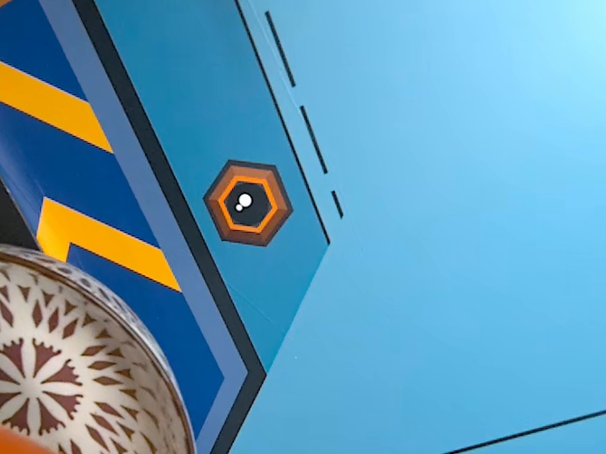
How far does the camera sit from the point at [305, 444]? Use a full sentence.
The estimated depth of the point at [305, 444] from the camera is 38.0 cm.

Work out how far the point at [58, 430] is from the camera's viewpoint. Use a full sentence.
From where the picture was taken, the point at [58, 430] is about 19.1 cm away.

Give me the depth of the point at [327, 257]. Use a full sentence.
The point at [327, 257] appears at a camera distance of 33.9 cm.

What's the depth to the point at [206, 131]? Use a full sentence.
The depth of the point at [206, 131] is 31.9 cm.

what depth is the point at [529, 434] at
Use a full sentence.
Seen from the camera, the point at [529, 434] lies at a depth of 37.2 cm.

